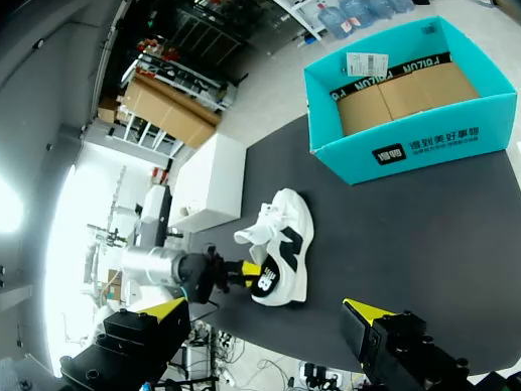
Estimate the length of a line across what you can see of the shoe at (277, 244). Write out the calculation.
Real size ≈ 24.1 cm
Edges: (265, 203), (295, 301)
Apparent size = √((295 − 265)² + (301 − 203)²) = 102 px
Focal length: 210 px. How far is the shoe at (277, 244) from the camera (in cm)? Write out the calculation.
Depth = focal length × real size ÷ apparent size = 210 × 24.1 ÷ 102 = 49.6 cm
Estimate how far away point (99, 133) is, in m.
3.61
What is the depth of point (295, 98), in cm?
192.0
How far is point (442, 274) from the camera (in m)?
0.27
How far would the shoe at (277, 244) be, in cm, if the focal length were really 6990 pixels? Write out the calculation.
Depth = focal length × real size ÷ apparent size = 6990 × 24.1 ÷ 102 = 1651.6 cm
